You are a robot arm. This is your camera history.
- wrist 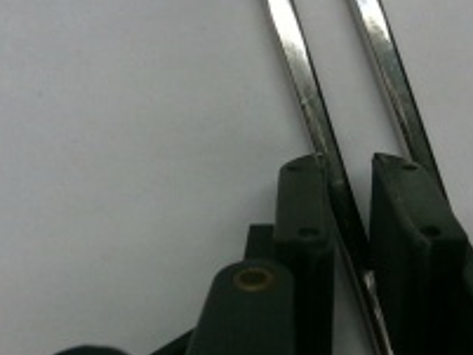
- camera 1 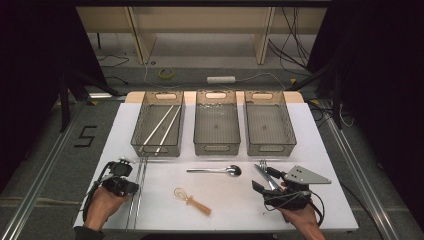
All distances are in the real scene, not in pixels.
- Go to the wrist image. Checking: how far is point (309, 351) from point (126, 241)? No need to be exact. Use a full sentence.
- Taking depth into account, point (309, 351) and point (126, 241) are 0.06 m apart.
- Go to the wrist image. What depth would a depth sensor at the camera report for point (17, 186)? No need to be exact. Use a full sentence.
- The camera sees point (17, 186) at a depth of 0.12 m.
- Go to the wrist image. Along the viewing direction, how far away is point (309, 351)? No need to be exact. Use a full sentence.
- The range from the camera to point (309, 351) is 0.07 m.
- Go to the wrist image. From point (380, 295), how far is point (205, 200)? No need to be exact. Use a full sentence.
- The Euclidean distance from point (380, 295) to point (205, 200) measures 0.05 m.
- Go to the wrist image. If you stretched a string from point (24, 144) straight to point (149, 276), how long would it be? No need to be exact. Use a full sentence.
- Point (24, 144) and point (149, 276) sit about 0.04 m from each other.
